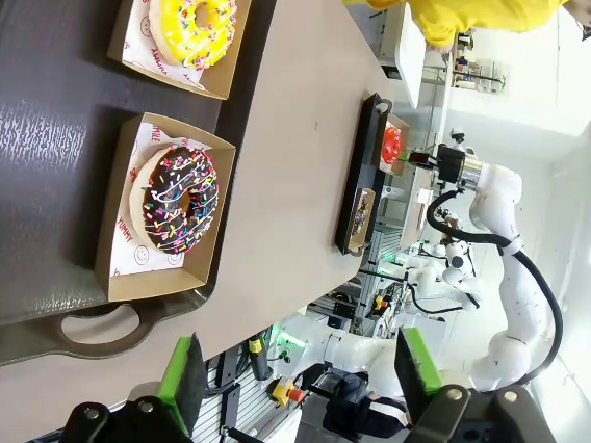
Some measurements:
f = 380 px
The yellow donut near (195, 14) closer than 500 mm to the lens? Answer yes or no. yes
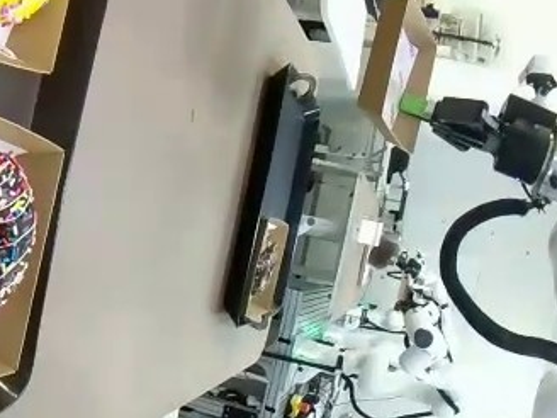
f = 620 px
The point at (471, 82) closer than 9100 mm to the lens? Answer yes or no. yes
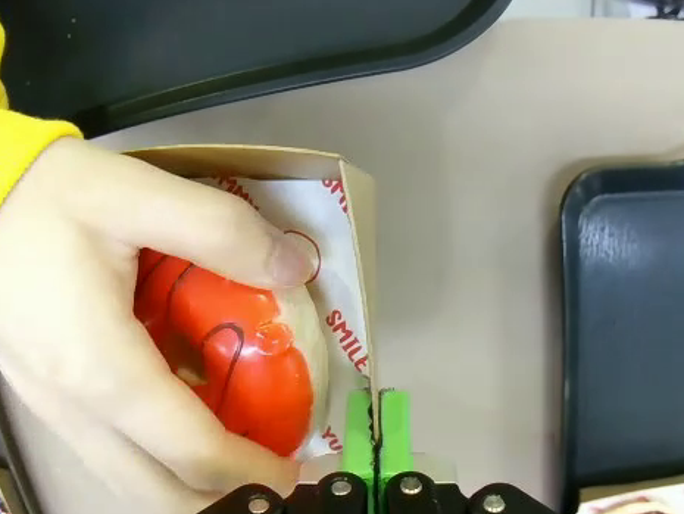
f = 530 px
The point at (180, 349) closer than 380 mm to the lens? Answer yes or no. yes
